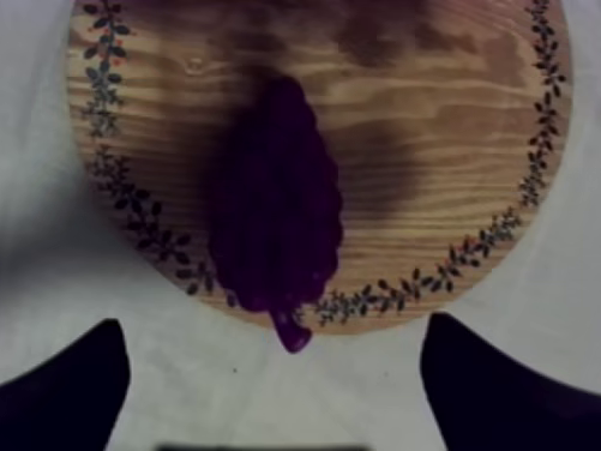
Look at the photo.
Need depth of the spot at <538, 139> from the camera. roughly 26.2 cm
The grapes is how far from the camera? roughly 20.3 cm
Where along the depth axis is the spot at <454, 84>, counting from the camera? roughly 24.8 cm
